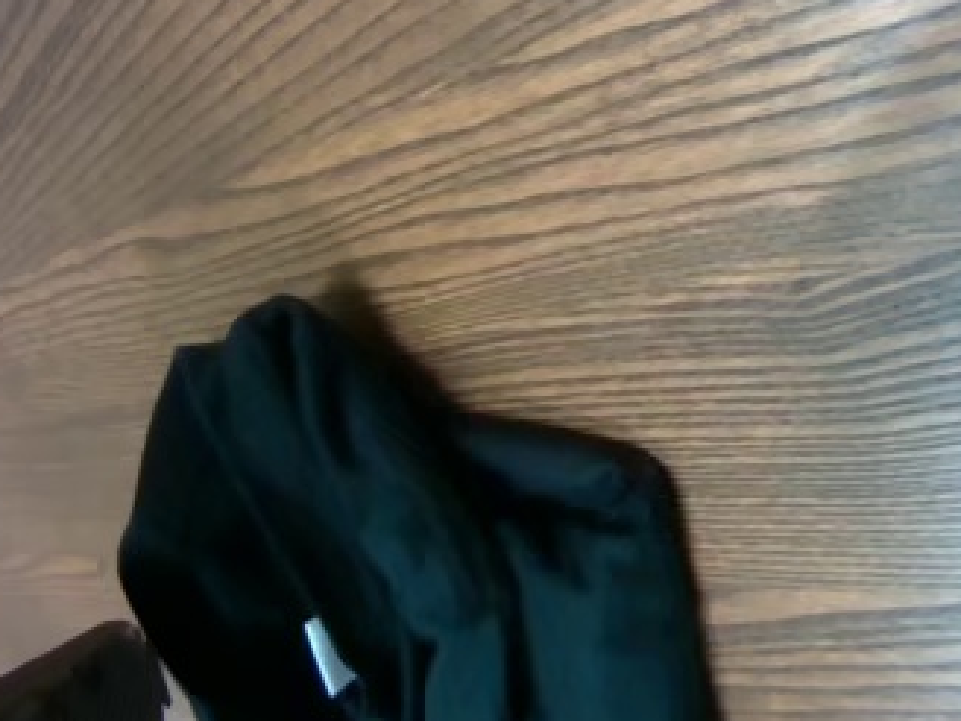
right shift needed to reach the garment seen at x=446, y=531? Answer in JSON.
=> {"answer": false}
